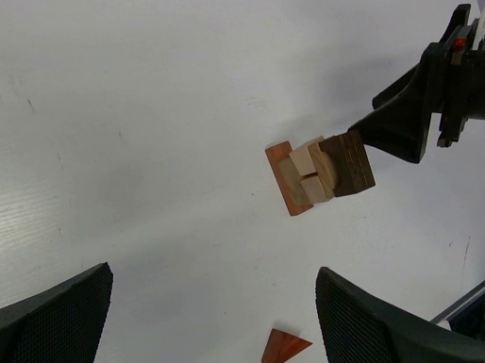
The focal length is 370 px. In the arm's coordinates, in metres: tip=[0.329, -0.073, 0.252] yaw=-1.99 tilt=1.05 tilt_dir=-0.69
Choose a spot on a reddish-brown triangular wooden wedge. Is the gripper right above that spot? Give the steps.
Reddish-brown triangular wooden wedge: at (285, 345)
Spot straight below the gripper: (117, 267)
Gap right in the image: about 0.186 m
Gap up in the image: about -0.086 m
Image right, in the arm's axes = (cos(yaw), sin(yaw)) = (cos(-1.99), sin(-1.99)) = (-0.407, -0.913)
Image up, in the arm's axes = (-sin(yaw), cos(yaw)) = (0.913, -0.407)
Move = gap right * image right + gap up * image up = 0.186 * (-0.407, -0.913) + (-0.086) * (0.913, -0.407) = (-0.154, -0.135) m
Target = tip + move = (0.329, -0.073) + (-0.154, -0.135) = (0.175, -0.208) m
Length of the move = sqrt((-0.154)^2 + (-0.135)^2) = 0.205 m
Lined up (within 0.02 m)? 0.205 >= 0.02, so no
